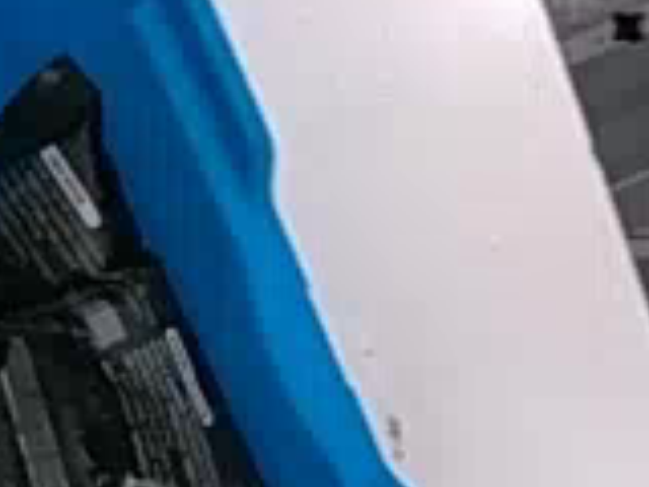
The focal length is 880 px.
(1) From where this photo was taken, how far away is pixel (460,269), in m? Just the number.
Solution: 0.314
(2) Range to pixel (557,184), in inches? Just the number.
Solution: 13.6
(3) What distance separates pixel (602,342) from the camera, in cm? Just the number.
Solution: 35.1
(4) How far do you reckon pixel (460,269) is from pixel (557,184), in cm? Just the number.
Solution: 6.1
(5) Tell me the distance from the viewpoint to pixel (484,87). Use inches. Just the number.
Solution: 12.9
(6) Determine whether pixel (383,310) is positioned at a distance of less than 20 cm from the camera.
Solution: no
